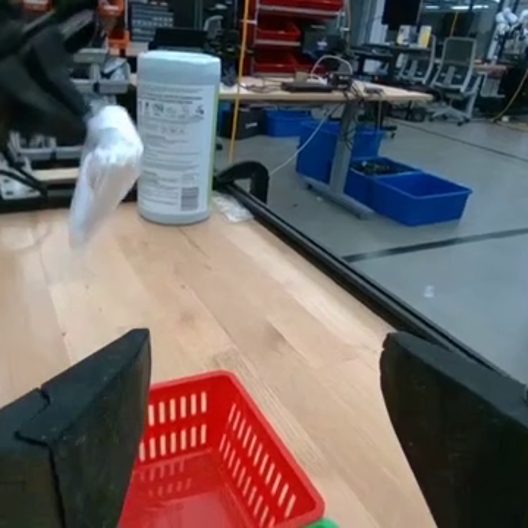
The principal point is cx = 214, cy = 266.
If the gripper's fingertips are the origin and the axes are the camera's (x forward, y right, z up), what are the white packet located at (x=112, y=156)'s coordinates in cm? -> (18.1, -7.5, 8.6)
